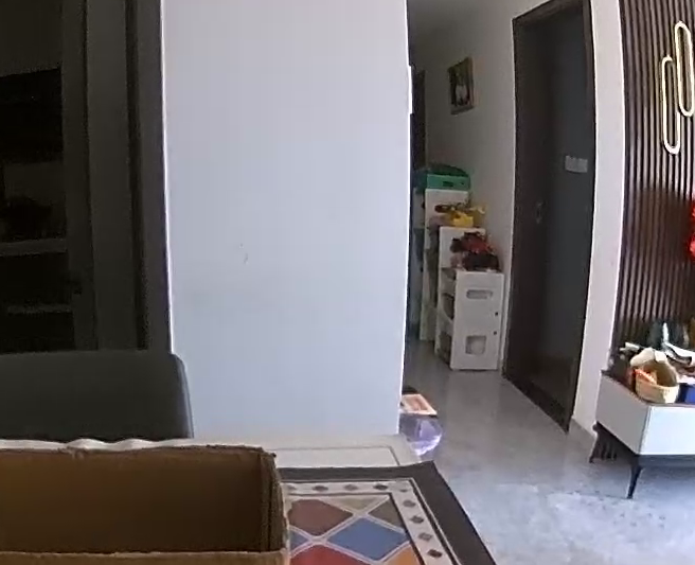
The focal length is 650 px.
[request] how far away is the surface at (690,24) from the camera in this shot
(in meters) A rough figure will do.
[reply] Estimated at 2.43 m.
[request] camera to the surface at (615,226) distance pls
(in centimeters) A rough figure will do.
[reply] Close to 262 cm.
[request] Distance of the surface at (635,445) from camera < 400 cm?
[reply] Yes.
